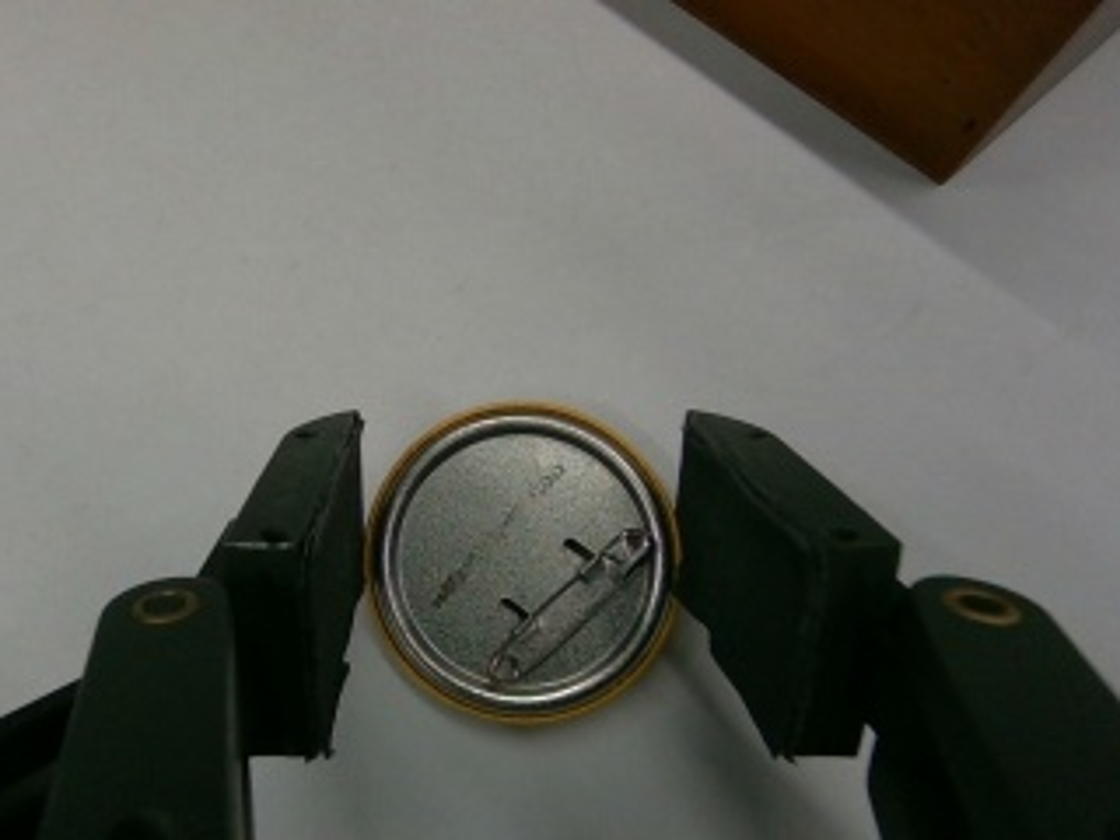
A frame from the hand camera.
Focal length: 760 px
Q1. For my lab report, what is the width of the pin badge? Reply in plain English.
A1. About 36 millimetres.

